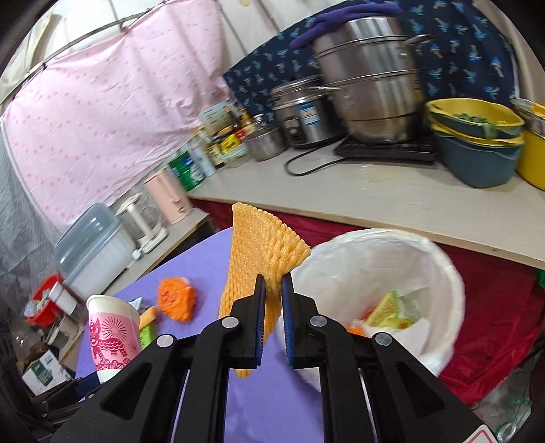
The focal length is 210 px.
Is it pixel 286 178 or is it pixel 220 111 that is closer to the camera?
pixel 286 178

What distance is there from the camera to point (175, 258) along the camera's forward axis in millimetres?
572

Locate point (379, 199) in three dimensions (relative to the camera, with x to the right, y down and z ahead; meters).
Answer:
(0.198, -0.055, 0.361)

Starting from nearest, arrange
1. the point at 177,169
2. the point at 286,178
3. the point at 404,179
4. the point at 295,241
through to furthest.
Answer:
1. the point at 295,241
2. the point at 404,179
3. the point at 286,178
4. the point at 177,169

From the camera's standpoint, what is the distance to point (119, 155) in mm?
779

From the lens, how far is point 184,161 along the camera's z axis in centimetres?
93.7

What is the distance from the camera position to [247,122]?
3.379 feet

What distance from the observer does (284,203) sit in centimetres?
49.4

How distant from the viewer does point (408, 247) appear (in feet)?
0.936

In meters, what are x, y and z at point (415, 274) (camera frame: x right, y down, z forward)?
(0.236, 0.076, 0.290)

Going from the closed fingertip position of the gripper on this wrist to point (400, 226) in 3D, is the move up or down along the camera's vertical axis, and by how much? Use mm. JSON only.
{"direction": "up", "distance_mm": 41}

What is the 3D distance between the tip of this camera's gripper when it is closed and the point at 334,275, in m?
0.259

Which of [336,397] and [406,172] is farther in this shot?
[406,172]

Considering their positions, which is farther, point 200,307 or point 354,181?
point 354,181

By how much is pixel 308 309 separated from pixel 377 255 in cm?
29.8

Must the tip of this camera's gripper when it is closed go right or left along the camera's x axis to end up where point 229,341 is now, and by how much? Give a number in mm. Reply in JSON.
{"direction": "left", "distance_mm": 18}

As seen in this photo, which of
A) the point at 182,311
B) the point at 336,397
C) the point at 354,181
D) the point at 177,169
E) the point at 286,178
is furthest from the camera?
the point at 177,169

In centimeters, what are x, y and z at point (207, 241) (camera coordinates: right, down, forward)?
(-18.7, 3.4, 57.2)

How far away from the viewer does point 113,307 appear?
145mm

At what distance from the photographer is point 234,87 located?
3.454 ft

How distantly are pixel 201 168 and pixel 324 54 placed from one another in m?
0.829

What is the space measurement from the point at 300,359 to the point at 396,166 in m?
0.495

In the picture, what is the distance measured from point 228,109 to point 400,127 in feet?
3.153

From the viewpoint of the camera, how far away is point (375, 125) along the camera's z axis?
1.337 ft

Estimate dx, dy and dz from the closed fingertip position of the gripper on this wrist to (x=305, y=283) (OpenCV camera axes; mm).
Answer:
(49, 49, 196)

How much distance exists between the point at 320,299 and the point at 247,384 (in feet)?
0.637

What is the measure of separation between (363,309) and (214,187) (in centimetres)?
72.2
